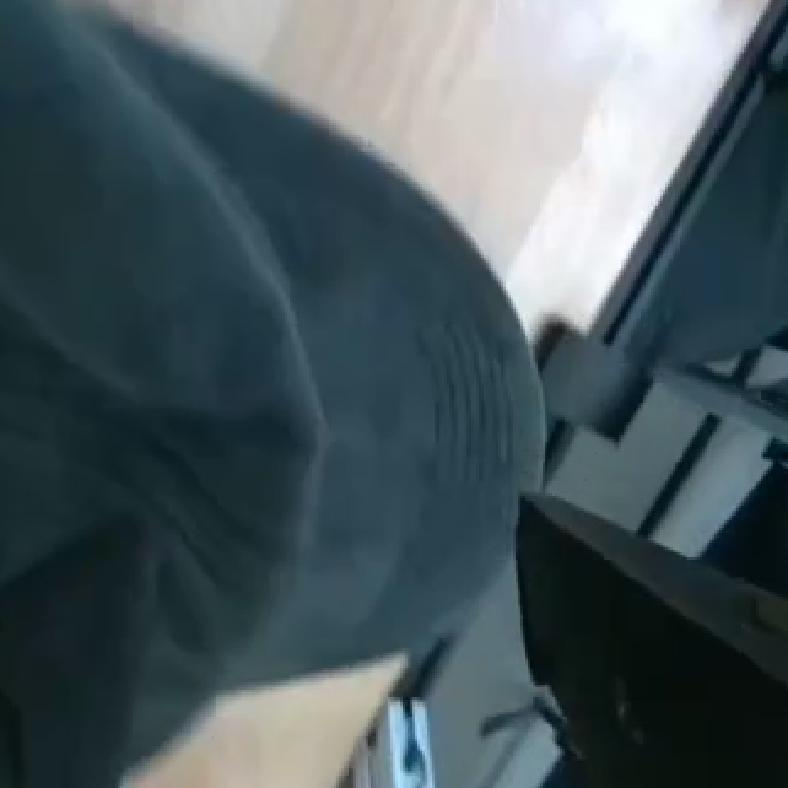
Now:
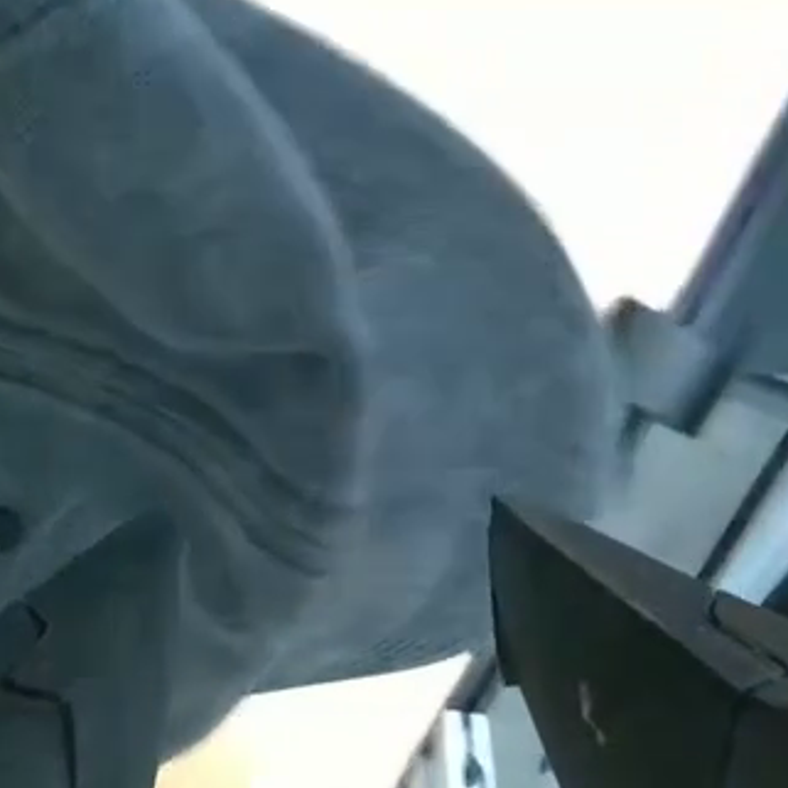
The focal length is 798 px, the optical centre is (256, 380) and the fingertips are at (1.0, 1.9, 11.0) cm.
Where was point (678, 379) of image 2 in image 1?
[600, 391]
